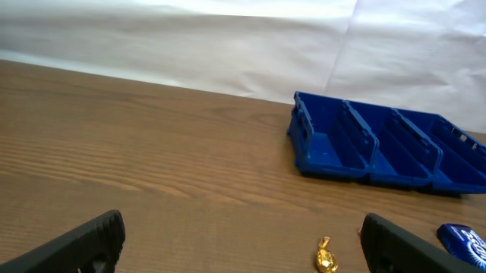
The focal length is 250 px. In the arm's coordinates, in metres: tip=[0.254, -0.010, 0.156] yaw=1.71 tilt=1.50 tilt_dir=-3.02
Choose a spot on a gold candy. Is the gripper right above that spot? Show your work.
Gold candy: at (326, 258)
Where the gripper would land: below the image
Offset right in the image ≈ 0.115 m
Offset up in the image ≈ 0.099 m
Image right, in the arm's axes = (cos(yaw), sin(yaw)) = (cos(1.71), sin(1.71)) = (-0.139, 0.990)
Image up, in the arm's axes = (-sin(yaw), cos(yaw)) = (-0.990, -0.139)
Move = offset right × image right + offset up × image up = 0.115 × (-0.139, 0.990) + 0.099 × (-0.990, -0.139) = (-0.114, 0.100) m
New position = tip + move = (0.254, -0.010) + (-0.114, 0.100) = (0.140, 0.090) m
Length of the move = √((-0.114)² + 0.100²) = 0.152 m
Lined up (within 0.02 m)? 0.152 ≥ 0.02, so no
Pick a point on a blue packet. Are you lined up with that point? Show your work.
Blue packet: at (461, 241)
Where the gripper would land: below the image
Offset right in the image ≈ 0.285 m
Offset up in the image ≈ 0.139 m
Image right, in the arm's axes = (cos(yaw), sin(yaw)) = (cos(1.71), sin(1.71)) = (-0.139, 0.990)
Image up, in the arm's axes = (-sin(yaw), cos(yaw)) = (-0.990, -0.139)
Move = offset right × image right + offset up × image up = 0.285 × (-0.139, 0.990) + 0.139 × (-0.990, -0.139) = (-0.177, 0.263) m
New position = tip + move = (0.254, -0.010) + (-0.177, 0.263) = (0.077, 0.253) m
Length of the move = √((-0.177)² + 0.263²) = 0.317 m
Lined up (within 0.02 m)? 0.317 ≥ 0.02, so no
